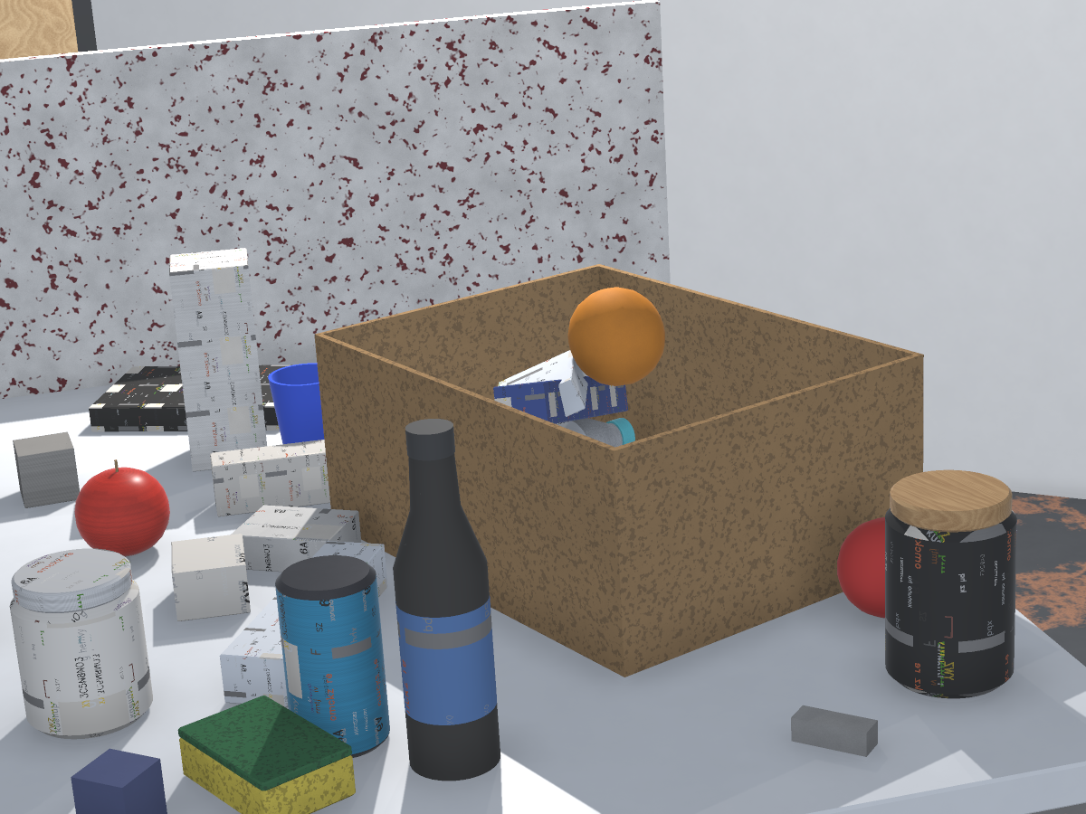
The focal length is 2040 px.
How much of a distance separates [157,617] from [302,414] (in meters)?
0.305

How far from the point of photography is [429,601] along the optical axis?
4.176 ft

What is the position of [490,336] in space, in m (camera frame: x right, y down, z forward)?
(-0.047, -0.062, 1.797)

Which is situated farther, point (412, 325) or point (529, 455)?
point (412, 325)

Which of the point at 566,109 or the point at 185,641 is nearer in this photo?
the point at 185,641

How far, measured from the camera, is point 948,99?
3.955 metres

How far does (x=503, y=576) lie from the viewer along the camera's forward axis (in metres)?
1.540

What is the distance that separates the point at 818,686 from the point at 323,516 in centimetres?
47.2

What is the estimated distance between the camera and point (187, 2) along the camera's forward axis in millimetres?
4642

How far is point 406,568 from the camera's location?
127.6cm

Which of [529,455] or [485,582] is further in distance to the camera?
[529,455]

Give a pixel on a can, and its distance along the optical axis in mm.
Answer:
(335,648), 1318 mm

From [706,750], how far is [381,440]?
43.8 centimetres

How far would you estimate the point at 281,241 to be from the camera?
216.3cm

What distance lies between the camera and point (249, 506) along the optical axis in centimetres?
178.1

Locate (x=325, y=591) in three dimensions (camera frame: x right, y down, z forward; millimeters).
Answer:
(-139, 118, 1308)

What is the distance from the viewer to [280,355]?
2201 millimetres

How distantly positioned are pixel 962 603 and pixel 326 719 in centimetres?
42.6
